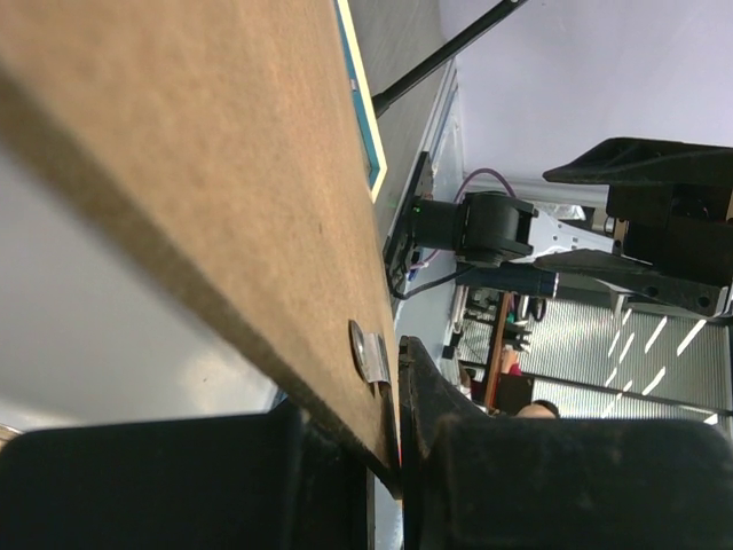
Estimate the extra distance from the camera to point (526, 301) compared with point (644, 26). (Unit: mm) 2621 mm
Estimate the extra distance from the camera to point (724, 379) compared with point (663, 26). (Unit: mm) 3164 mm
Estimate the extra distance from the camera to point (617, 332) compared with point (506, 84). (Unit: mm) 3313 mm
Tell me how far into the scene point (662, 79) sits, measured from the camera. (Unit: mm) 708 mm
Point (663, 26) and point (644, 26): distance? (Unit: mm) 25 mm
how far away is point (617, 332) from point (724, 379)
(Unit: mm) 893 mm
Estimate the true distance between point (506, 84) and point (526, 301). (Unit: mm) 2668 mm
